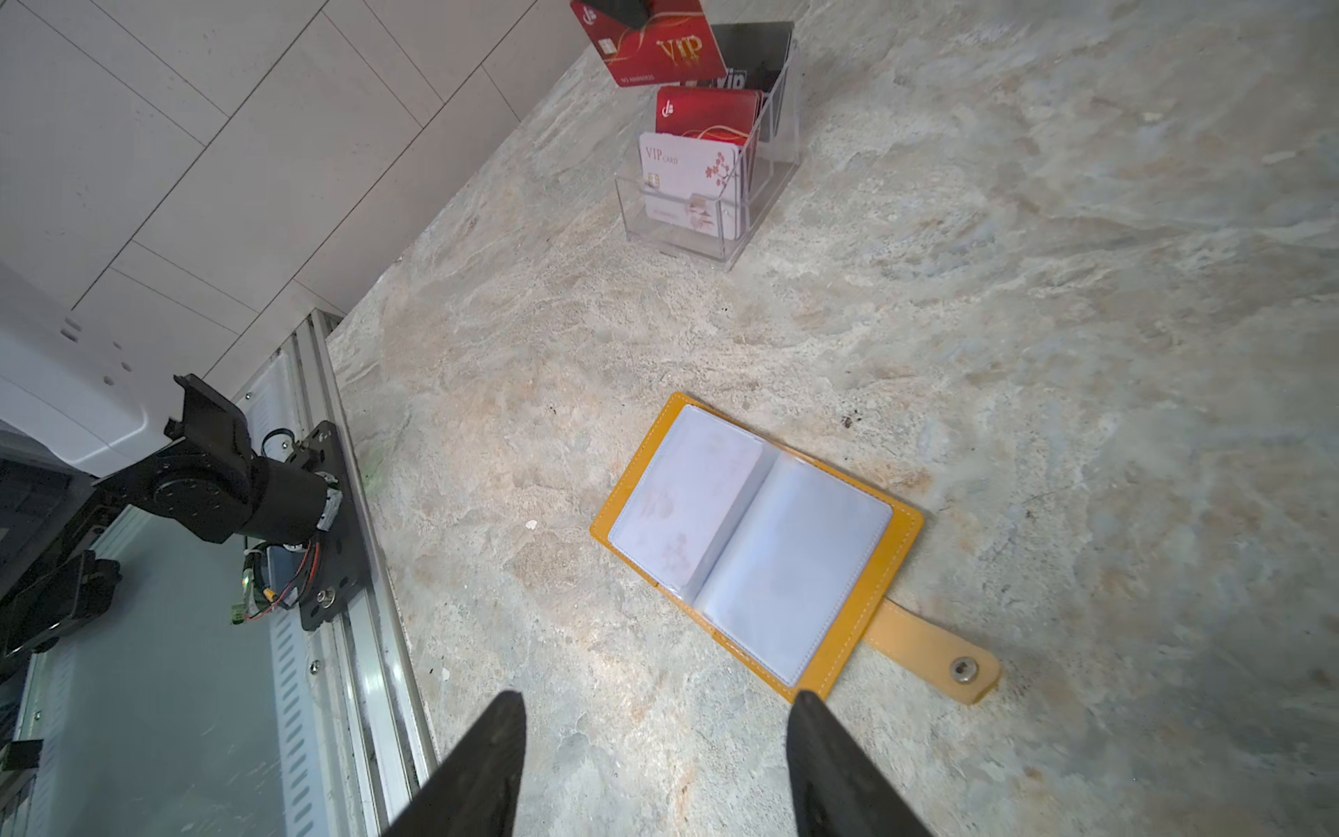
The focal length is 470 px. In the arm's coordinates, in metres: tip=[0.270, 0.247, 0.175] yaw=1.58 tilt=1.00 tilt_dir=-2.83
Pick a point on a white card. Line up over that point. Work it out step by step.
White card: pixel (690, 169)
Spot straight below the gripper: (784, 710)
Gap right in the picture ≈ -0.010 m
Gap up in the picture ≈ 0.313 m
Picture right, in the arm's axes = (cos(yaw), sin(yaw)) = (cos(1.58), sin(1.58)) = (-0.009, 1.000)
Picture up, in the arm's axes = (-sin(yaw), cos(yaw)) = (-1.000, -0.009)
Move = gap right × picture right + gap up × picture up = -0.010 × (-0.009, 1.000) + 0.313 × (-1.000, -0.009) = (-0.313, -0.013) m
Goal = tip + move = (0.270, 0.247) + (-0.313, -0.013) = (-0.043, 0.234) m
Length of the move = √((-0.313)² + (-0.013)²) = 0.313 m
Already lined up (within 0.02 m)? 0.313 ≥ 0.02, so no
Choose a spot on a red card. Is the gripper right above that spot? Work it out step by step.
Red card: pixel (694, 111)
Spot straight below the gripper: (784, 710)
Gap right in the picture ≈ 0.000 m
Gap up in the picture ≈ 0.345 m
Picture right, in the arm's axes = (cos(yaw), sin(yaw)) = (cos(1.58), sin(1.58)) = (-0.009, 1.000)
Picture up, in the arm's axes = (-sin(yaw), cos(yaw)) = (-1.000, -0.009)
Move = gap right × picture right + gap up × picture up = 0.000 × (-0.009, 1.000) + 0.345 × (-1.000, -0.009) = (-0.345, -0.003) m
Goal = tip + move = (0.270, 0.247) + (-0.345, -0.003) = (-0.075, 0.244) m
Length of the move = √((-0.345)² + (-0.003)²) = 0.345 m
Lined up (within 0.02 m)? 0.345 ≥ 0.02, so no
